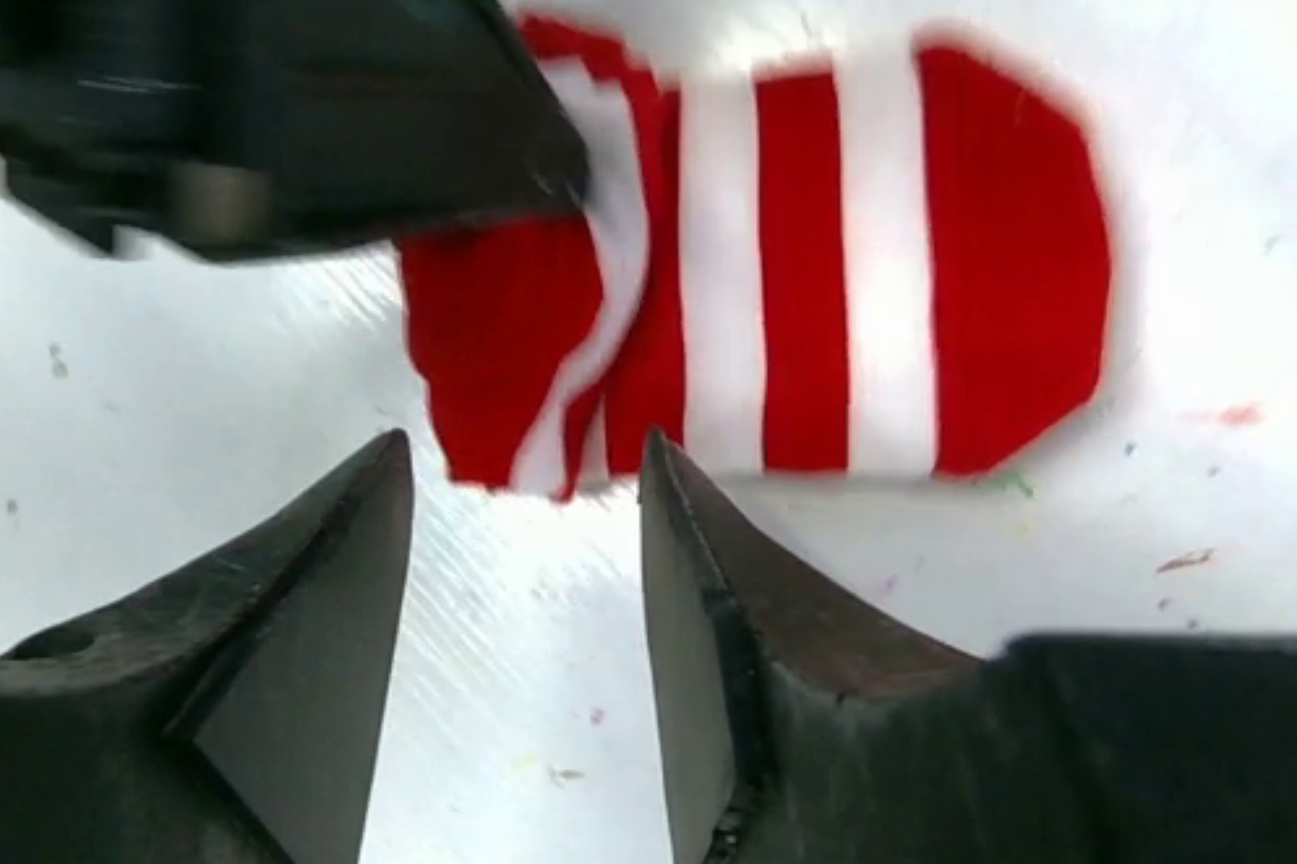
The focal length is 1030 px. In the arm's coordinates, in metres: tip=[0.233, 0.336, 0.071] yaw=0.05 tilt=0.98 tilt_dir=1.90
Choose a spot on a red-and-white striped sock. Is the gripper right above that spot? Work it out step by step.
Red-and-white striped sock: pixel (836, 264)
Where the gripper would land: (656, 442)
Gap right in the picture ~ 0.037 m
Gap up in the picture ~ 0.034 m
Picture right, in the arm's axes = (cos(yaw), sin(yaw)) = (cos(0.05), sin(0.05)) = (0.999, 0.050)
Picture up, in the arm's axes = (-sin(yaw), cos(yaw)) = (-0.050, 0.999)
Move = gap right * picture right + gap up * picture up = 0.037 * (0.999, 0.050) + 0.034 * (-0.050, 0.999) = (0.035, 0.036) m
New position = tip + move = (0.233, 0.336) + (0.035, 0.036) = (0.268, 0.372) m
Length of the move = sqrt(0.035**2 + 0.036**2) = 0.050 m
Lined up (within 0.02 m)? 0.050 >= 0.02, so no
